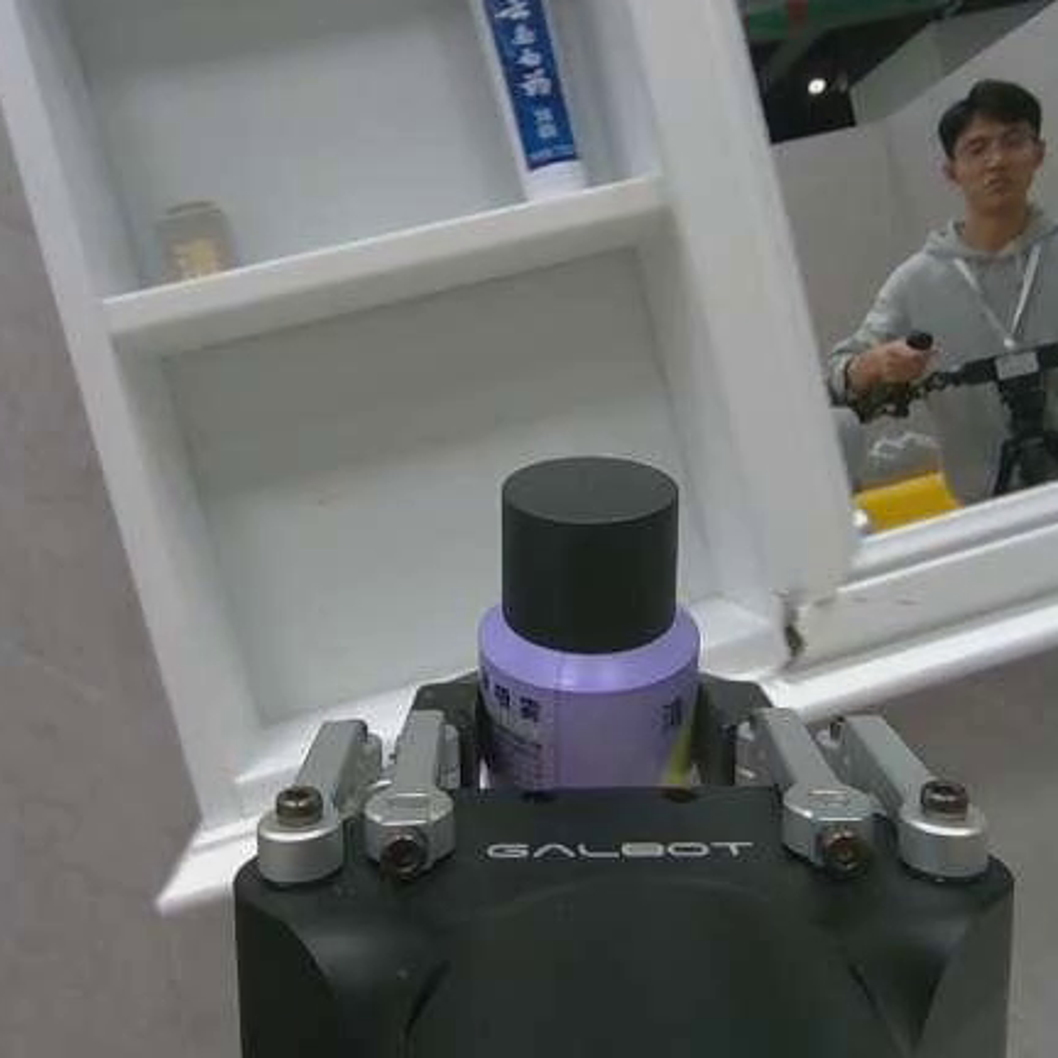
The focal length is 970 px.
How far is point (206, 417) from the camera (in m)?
0.466
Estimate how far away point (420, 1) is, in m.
0.481
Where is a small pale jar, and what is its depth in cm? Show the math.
Pixel: (194, 241)
Edge pixels: (161, 246), (228, 233)
Size in pixels = √((228 - 161)² + (246 - 233)²) = 68 px
Real size ≈ 3.1 cm
Depth = focal length × real size / size in pixels = 970 × 3.1 / 68 = 44.2 cm
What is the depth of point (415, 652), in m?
0.495
